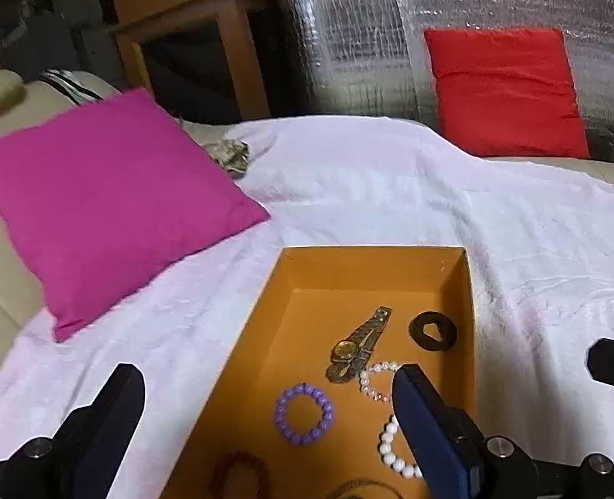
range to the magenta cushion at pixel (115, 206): 518 mm
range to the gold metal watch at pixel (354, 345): 358 mm
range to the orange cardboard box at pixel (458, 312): 368 mm
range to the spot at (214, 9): 851 mm
